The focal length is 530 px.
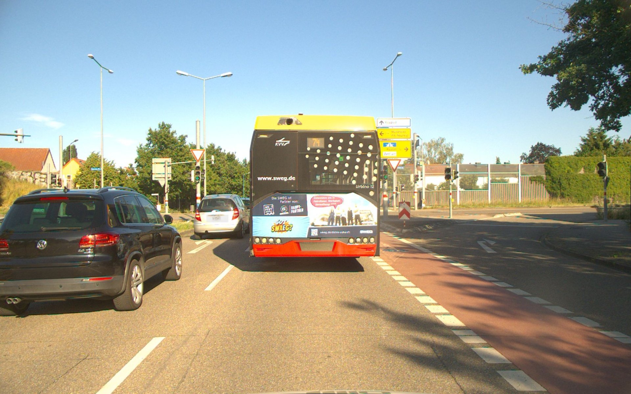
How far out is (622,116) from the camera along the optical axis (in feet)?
55.8

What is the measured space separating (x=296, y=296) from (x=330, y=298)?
531 mm

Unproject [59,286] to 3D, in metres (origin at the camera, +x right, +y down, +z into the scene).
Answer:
(-3.10, 1.05, 6.30)

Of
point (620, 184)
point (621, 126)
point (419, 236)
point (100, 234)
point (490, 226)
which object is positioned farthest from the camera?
point (620, 184)

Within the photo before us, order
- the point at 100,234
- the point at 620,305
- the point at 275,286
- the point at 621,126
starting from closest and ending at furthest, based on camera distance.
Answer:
1. the point at 100,234
2. the point at 620,305
3. the point at 275,286
4. the point at 621,126

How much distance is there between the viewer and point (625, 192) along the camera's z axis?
2571 inches

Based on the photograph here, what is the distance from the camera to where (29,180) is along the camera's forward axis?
66.9 metres

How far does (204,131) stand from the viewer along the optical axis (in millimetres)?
32640

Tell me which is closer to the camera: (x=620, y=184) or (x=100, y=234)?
(x=100, y=234)

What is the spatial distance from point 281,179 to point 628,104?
10482 millimetres

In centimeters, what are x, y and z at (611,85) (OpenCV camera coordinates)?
(801, -286, 1465)

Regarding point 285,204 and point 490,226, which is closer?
point 285,204

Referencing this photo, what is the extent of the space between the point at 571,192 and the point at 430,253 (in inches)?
2252

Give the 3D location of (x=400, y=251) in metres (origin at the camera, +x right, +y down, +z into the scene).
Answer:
(2.27, 1.55, 15.02)

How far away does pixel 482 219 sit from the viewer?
31278 mm

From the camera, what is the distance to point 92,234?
6535 millimetres

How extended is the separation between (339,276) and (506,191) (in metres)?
59.8

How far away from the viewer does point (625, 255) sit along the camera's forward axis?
12752mm

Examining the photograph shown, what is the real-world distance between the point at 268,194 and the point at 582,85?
9.80 metres

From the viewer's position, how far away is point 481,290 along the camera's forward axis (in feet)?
28.9

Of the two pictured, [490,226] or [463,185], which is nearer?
[490,226]

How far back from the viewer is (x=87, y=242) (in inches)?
254

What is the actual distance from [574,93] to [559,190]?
182 ft
